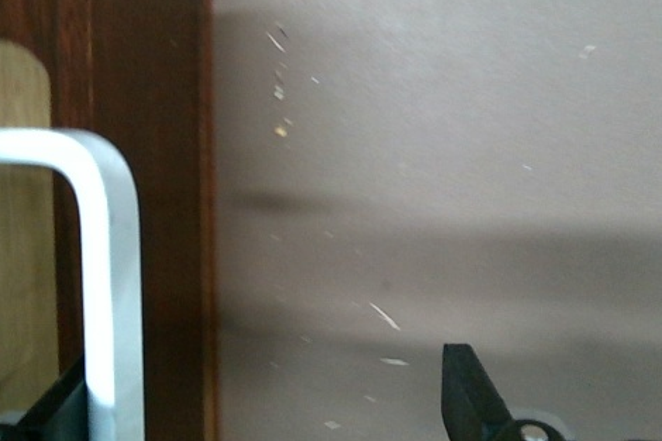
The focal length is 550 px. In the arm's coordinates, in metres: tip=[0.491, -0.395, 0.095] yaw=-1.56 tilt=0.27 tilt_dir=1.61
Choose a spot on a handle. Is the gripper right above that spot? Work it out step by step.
Handle: pixel (109, 292)
Going straight down, the gripper lands at: (353, 264)
Gap right in the image: about -0.025 m
Gap up in the image: about 0.036 m (measured parallel to the ground, though from here the point appears below the landing spot)
Image right, in the arm's axes = (cos(yaw), sin(yaw)) = (cos(-1.56), sin(-1.56)) = (0.011, -1.000)
Image up, in the arm's axes = (-sin(yaw), cos(yaw)) = (1.000, 0.011)
Move = gap right * image right + gap up * image up = -0.025 * (0.011, -1.000) + 0.036 * (1.000, 0.011) = (0.036, 0.025) m
Target = tip + move = (0.491, -0.395) + (0.036, 0.025) = (0.527, -0.370) m
Distance to move = sqrt(0.036^2 + 0.025^2) = 0.044 m
Lined up (within 0.02 m)? 0.044 >= 0.02, so no
